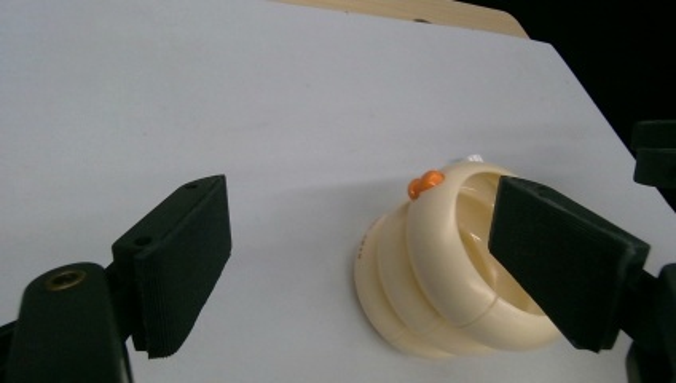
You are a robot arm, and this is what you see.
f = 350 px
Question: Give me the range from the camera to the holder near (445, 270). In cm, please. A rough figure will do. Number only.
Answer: 16

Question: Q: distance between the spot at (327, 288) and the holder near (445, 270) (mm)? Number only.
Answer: 95

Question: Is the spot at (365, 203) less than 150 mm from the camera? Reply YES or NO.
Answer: NO

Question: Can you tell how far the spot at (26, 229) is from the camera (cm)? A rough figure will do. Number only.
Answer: 18

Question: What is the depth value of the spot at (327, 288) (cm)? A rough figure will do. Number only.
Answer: 23

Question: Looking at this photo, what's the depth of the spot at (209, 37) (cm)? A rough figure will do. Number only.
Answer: 29

